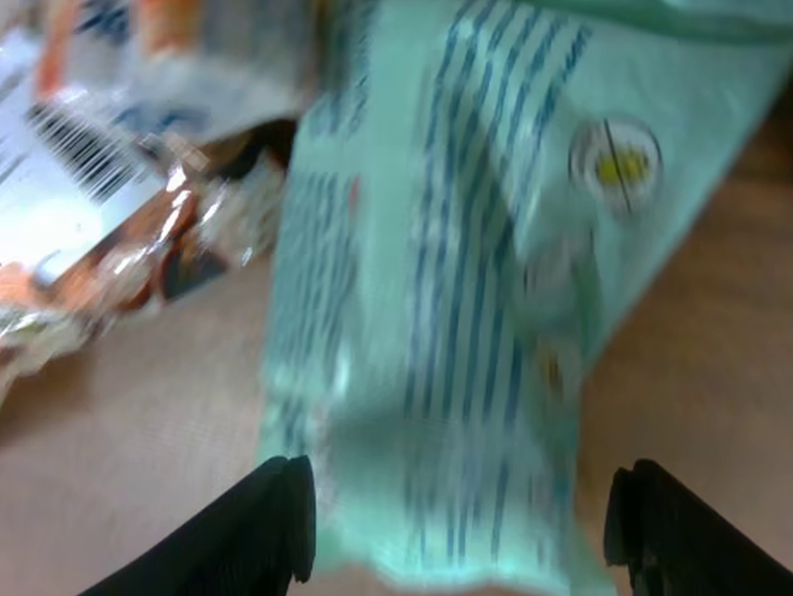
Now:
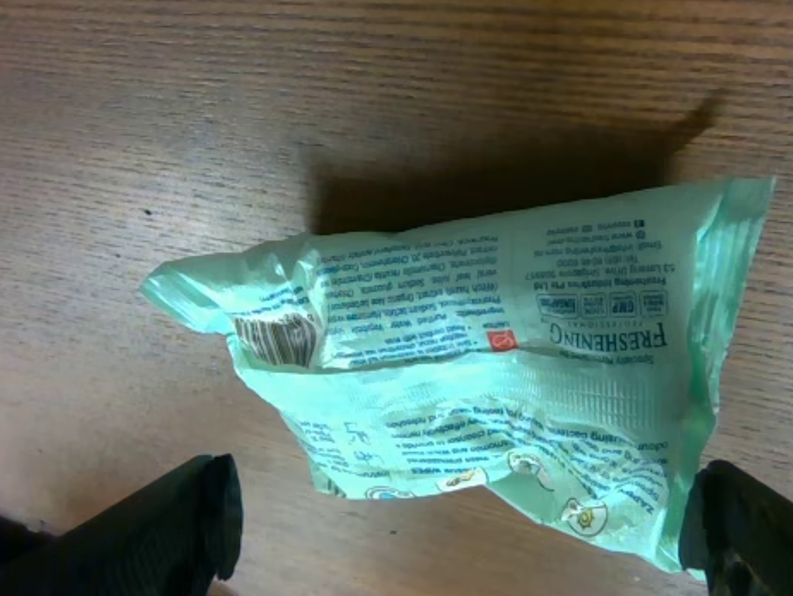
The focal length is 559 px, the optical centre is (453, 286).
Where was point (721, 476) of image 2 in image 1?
on the gripper
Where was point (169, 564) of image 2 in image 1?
on the gripper
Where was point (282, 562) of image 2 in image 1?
out of view
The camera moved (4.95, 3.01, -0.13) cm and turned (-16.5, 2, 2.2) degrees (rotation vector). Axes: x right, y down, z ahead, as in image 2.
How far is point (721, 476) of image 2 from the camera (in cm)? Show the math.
In image 1: it moves with the camera, so can't triangulate
Depth by eye ≈ 8.5 cm
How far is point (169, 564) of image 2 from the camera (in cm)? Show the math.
In image 1: it moves with the camera, so can't triangulate
Depth by eye ≈ 8.0 cm
